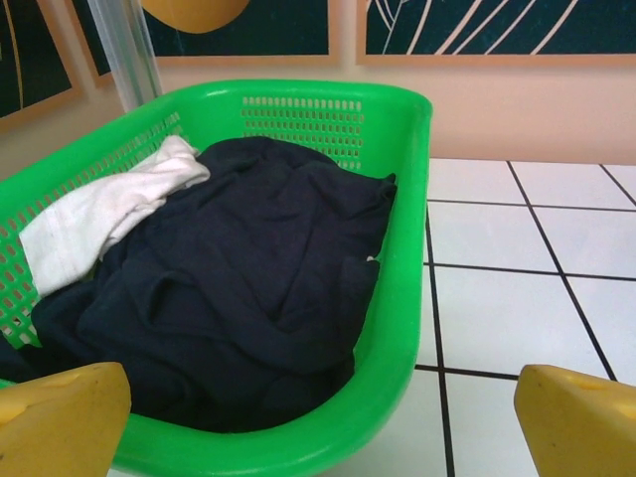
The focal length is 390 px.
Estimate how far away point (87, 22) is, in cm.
41.4
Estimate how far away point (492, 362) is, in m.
0.242
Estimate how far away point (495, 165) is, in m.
0.450
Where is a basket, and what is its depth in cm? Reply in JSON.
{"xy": [407, 199], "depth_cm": 21.9}
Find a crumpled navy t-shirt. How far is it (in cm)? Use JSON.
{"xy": [248, 288], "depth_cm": 21.6}
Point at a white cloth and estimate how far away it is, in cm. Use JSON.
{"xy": [109, 214], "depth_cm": 25.9}
